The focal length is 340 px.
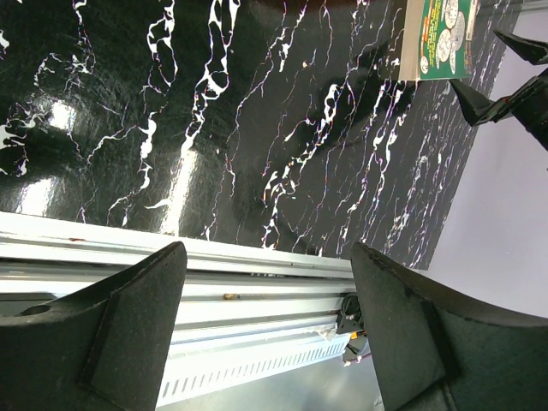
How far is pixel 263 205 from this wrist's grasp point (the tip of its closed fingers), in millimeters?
204

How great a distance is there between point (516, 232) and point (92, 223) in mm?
830

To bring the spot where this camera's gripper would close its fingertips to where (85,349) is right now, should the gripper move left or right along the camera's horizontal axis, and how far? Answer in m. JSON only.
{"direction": "left", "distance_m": 0.037}

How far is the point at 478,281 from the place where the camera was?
0.763 metres

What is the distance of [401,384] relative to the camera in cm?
9.6

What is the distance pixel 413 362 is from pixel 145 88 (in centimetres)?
23.5

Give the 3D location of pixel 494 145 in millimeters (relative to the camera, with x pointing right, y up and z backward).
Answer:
(518, 148, -780)

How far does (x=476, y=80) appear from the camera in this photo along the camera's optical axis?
0.699 metres

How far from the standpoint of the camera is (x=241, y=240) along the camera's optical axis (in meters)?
0.343

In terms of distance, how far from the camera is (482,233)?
0.770 metres

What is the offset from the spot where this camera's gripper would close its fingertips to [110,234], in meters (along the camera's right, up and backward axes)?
(-0.121, 0.000, -0.098)

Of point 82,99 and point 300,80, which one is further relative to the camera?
point 300,80

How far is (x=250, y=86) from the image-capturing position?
0.982 feet

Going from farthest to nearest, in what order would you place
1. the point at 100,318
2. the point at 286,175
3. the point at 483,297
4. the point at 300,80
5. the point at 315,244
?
the point at 483,297
the point at 315,244
the point at 286,175
the point at 300,80
the point at 100,318

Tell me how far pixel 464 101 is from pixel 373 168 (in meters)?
0.196

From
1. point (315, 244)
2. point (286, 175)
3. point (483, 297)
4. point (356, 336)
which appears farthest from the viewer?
point (483, 297)

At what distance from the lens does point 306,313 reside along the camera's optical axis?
472 mm

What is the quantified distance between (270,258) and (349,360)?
0.346 metres

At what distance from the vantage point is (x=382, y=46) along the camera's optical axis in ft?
1.395

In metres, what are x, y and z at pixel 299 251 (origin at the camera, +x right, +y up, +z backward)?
(0.030, -0.053, -0.420)

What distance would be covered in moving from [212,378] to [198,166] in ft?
0.782

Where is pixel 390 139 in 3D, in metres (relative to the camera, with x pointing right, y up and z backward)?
(0.174, 0.104, -0.504)

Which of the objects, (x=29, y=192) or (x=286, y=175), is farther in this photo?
(x=286, y=175)

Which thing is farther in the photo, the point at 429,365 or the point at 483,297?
the point at 483,297

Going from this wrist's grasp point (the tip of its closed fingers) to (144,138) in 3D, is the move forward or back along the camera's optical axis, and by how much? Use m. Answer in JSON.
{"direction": "forward", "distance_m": 0.096}

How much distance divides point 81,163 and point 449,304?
228 mm

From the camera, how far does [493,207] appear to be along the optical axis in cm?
76.5
